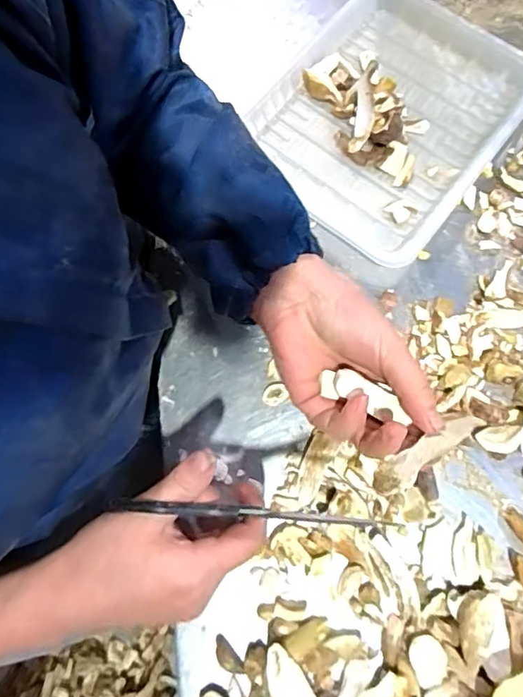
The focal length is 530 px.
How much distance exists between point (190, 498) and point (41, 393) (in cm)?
11.7

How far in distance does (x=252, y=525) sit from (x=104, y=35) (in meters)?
0.297

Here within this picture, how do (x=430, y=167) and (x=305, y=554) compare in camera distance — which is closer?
(x=305, y=554)

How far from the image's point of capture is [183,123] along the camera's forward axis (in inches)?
13.25

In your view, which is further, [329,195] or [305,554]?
[329,195]

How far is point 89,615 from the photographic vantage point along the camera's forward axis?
32.3 cm

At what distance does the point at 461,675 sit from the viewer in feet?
1.309

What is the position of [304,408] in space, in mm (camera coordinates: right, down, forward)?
(26, 30, 328)

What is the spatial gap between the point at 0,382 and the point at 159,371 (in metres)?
0.233

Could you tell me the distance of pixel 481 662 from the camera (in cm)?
39.2

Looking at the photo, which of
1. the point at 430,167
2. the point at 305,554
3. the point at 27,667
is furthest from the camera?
the point at 27,667

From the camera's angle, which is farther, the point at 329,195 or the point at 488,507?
the point at 329,195

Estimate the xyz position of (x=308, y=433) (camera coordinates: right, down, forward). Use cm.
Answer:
(3.8, 5.8, 43.5)

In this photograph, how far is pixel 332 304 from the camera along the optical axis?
0.305 m

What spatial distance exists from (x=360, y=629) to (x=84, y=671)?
1.890 feet

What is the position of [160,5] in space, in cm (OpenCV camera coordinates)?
(-6.4, -21.8, 30.2)

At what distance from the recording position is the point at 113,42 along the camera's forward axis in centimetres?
27.7

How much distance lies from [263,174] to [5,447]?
196 mm

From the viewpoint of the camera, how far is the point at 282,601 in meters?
0.418

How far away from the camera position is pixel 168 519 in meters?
0.331

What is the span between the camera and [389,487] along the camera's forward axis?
0.288 metres

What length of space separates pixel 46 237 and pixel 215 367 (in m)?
0.244

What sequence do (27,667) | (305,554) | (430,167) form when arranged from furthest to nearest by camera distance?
(27,667), (430,167), (305,554)
